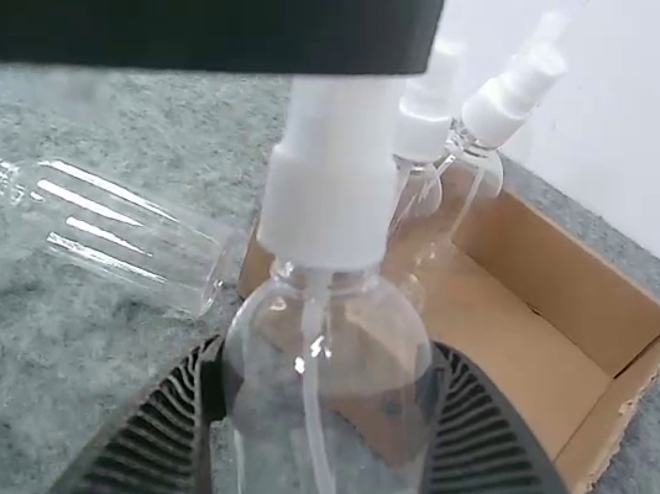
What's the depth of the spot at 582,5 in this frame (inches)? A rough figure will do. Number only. 17
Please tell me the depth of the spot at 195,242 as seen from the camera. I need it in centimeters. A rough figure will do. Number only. 30
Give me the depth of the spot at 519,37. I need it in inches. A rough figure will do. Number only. 18
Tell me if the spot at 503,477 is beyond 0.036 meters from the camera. Yes
